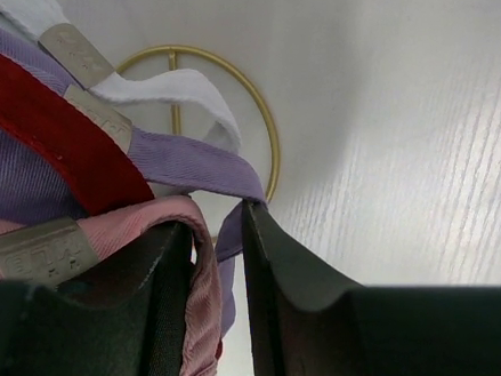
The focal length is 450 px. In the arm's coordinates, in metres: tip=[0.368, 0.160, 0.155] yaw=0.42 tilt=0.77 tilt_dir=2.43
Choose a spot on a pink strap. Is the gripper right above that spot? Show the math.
Pink strap: pixel (201, 260)
Going straight down, the gripper lands at: (305, 132)
Error right in the image ≈ 0.001 m
Error up in the image ≈ -0.014 m
Image right, in the arm's axes = (cos(yaw), sin(yaw)) = (cos(0.42), sin(0.42)) = (0.913, 0.408)
Image up, in the arm's axes = (-sin(yaw), cos(yaw)) = (-0.408, 0.913)
Move = error right × image right + error up × image up = 0.001 × (0.913, 0.408) + (-0.014) × (-0.408, 0.913) = (0.007, -0.012) m
Target = tip + move = (0.368, 0.160) + (0.007, -0.012) = (0.375, 0.148) m
Distance to move = √(0.007² + (-0.012)²) = 0.014 m
Lined up (within 0.02 m)? 0.014 < 0.02, so yes
